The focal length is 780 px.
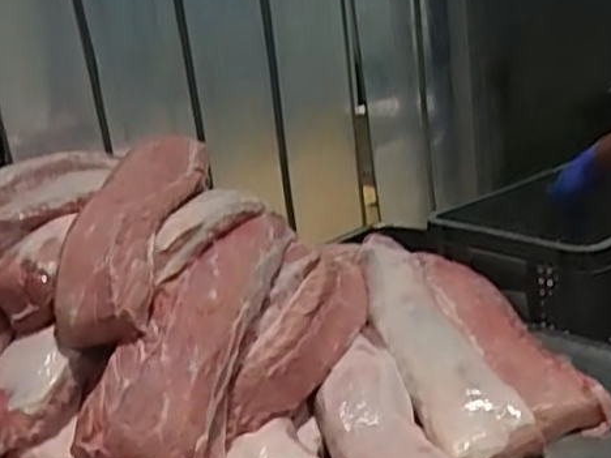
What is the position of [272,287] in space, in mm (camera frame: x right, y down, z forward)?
(-46, 81, 1072)

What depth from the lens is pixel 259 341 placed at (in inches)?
39.62

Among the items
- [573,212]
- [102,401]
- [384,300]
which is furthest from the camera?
[573,212]

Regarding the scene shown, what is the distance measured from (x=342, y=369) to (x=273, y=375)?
4.63 inches

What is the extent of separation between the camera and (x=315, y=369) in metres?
1.033

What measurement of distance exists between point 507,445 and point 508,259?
18.43 inches

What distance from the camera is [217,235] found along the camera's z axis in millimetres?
1056

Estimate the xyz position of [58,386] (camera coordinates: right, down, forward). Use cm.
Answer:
(-29.0, 18.5, 89.8)

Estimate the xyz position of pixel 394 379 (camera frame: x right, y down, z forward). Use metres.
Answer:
(0.117, 0.197, 1.029)

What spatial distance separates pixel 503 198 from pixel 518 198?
35 millimetres

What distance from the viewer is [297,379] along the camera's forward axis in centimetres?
100.5

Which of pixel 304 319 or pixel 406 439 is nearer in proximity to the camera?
pixel 406 439

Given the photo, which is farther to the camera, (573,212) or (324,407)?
(573,212)

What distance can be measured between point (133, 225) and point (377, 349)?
1.252 feet

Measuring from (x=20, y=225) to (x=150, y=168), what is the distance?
190mm

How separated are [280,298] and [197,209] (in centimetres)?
17.1

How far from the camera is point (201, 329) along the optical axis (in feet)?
3.072

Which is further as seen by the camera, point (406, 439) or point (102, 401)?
point (406, 439)

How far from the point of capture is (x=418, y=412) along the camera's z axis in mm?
1042

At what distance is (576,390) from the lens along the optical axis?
3.444 feet

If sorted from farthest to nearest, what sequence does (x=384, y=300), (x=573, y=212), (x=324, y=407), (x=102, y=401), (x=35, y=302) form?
(x=573, y=212) > (x=384, y=300) > (x=324, y=407) > (x=35, y=302) > (x=102, y=401)

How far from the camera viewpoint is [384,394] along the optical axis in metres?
1.012

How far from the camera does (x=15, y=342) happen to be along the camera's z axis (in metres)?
0.943
